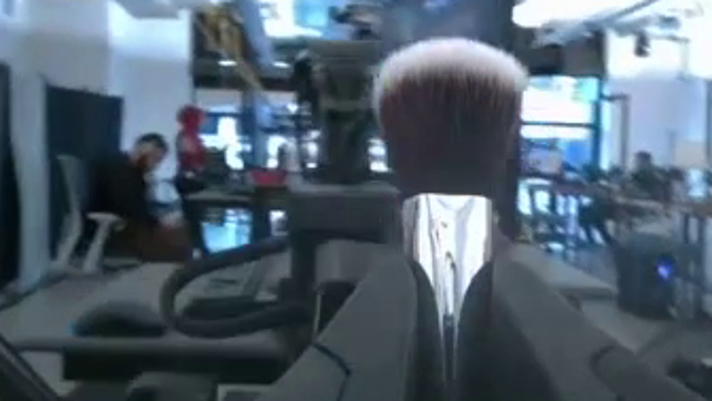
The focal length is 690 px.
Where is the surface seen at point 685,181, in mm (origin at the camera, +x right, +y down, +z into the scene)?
(2316, -134, 4761)

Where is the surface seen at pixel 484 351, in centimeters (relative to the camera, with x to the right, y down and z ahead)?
(1.7, 1.9, 8.9)

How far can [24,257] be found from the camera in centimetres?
462.1

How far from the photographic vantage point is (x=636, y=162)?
483.6 centimetres

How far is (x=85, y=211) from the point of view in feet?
14.954

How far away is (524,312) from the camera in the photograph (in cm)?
8.4

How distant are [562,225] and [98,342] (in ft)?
14.391

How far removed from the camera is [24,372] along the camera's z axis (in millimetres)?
540

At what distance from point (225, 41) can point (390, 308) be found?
5.257m

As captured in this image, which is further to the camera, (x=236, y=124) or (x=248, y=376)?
(x=236, y=124)

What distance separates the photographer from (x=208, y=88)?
509.5 centimetres

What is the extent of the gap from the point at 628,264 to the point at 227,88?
10.139 feet

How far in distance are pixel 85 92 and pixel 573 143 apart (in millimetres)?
3554

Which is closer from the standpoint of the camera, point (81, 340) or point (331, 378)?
point (331, 378)

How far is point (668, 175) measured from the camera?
478.6cm

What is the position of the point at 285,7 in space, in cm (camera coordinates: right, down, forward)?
(-50.9, -139.3, 493.1)

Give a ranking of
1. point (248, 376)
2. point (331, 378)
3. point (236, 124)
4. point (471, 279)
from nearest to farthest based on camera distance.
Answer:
point (331, 378) → point (471, 279) → point (248, 376) → point (236, 124)

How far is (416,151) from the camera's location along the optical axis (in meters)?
0.106

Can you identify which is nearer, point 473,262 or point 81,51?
point 473,262

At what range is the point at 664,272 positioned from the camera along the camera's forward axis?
14.960 feet

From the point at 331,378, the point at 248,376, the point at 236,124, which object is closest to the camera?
the point at 331,378

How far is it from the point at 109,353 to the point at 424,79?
85.7cm

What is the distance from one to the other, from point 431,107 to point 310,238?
26.1 cm
